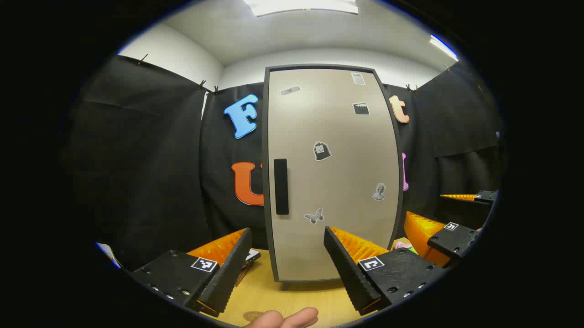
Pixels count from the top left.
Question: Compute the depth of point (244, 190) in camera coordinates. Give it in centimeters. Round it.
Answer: Somewhere near 79cm.

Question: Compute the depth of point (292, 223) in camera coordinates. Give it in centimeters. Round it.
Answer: Somewhere near 32cm.

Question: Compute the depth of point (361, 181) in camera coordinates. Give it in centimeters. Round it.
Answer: Somewhere near 32cm.

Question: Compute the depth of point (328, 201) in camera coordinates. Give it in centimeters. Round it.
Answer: Somewhere near 32cm.

